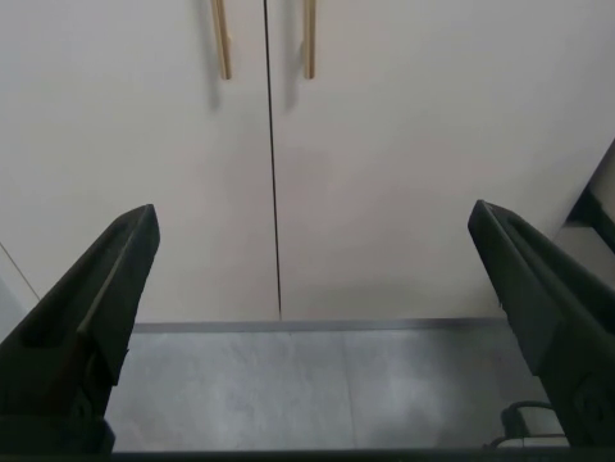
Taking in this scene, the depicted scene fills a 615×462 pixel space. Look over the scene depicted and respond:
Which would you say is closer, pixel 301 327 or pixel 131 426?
pixel 131 426

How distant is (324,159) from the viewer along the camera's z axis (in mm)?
532

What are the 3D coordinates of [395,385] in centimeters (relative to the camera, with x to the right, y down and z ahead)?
(17.1, 30.3, 83.0)

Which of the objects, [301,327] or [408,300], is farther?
[301,327]

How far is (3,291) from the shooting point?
65.1cm

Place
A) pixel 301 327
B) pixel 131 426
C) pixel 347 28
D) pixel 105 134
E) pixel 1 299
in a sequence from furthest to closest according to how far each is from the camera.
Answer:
1. pixel 301 327
2. pixel 131 426
3. pixel 1 299
4. pixel 105 134
5. pixel 347 28

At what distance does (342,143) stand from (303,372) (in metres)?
0.51

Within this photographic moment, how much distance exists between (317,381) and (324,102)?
1.844 feet

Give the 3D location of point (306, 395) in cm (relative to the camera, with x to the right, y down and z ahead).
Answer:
(-0.2, 31.6, 80.3)

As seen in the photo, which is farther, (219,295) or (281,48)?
(219,295)

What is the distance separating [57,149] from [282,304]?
426 mm

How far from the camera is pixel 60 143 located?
491mm

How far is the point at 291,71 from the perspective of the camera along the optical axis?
44.9 centimetres

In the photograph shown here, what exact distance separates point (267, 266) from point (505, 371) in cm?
54.7

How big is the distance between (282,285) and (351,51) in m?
0.39

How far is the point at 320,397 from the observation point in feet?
2.64

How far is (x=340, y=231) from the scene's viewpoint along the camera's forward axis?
62.3cm

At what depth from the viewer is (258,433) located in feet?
2.46

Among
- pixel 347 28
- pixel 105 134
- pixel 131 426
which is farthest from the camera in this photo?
pixel 131 426

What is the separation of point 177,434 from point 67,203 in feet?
1.49

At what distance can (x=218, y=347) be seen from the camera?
0.86 metres

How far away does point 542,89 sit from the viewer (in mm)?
483

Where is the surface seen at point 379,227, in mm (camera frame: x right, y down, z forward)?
(104, -4, 620)
